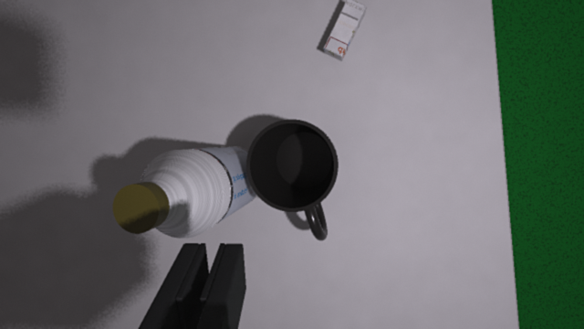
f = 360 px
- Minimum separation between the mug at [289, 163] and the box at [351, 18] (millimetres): 75
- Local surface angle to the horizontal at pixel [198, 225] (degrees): 61
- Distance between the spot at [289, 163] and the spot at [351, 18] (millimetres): 157
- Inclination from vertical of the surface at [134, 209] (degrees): 90
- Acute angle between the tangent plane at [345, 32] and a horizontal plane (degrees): 0
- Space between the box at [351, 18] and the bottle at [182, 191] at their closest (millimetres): 131
